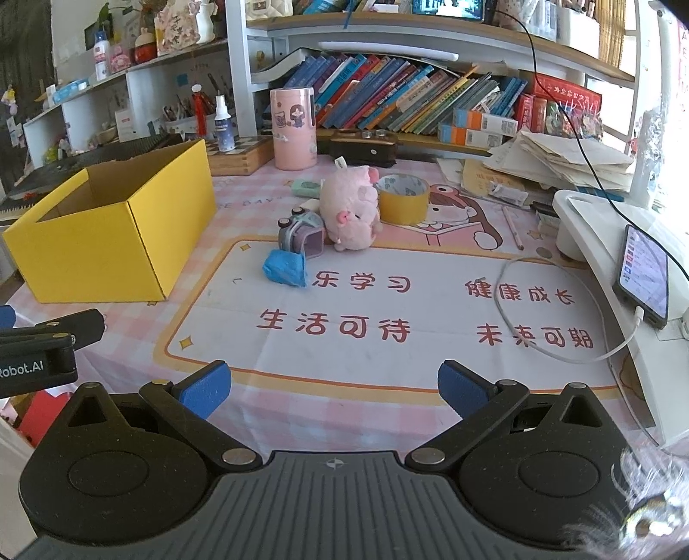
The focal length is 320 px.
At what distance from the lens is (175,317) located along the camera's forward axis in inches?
11.40

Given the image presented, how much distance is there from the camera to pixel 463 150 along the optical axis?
615 millimetres

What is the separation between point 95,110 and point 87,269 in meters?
1.128

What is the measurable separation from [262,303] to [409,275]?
6.01 inches

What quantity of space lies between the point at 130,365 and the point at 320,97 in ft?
2.252

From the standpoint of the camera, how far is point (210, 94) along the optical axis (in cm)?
84.9

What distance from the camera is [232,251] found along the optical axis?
1.230ft

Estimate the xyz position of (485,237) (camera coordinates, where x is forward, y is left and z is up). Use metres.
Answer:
(0.390, -0.203, 0.065)

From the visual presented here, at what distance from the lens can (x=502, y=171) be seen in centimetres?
54.2

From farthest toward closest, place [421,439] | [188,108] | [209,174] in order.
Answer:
[188,108] > [209,174] > [421,439]

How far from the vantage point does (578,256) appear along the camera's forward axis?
33.3 centimetres

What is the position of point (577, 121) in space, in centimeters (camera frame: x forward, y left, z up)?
(51.2, -57.0, 38.5)

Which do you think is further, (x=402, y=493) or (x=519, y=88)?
(x=519, y=88)

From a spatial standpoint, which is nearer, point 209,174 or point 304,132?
point 209,174

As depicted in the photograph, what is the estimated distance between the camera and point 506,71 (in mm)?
575

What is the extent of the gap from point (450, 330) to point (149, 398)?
0.822 ft

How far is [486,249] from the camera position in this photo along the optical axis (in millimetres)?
369

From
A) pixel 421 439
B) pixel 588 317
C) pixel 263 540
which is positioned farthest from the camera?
pixel 588 317

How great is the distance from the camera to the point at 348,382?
23.4 centimetres

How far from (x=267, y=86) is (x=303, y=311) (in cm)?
66.0

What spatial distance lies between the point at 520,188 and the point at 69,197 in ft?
2.552

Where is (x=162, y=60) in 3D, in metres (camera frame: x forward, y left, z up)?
(0.657, 0.490, 0.650)
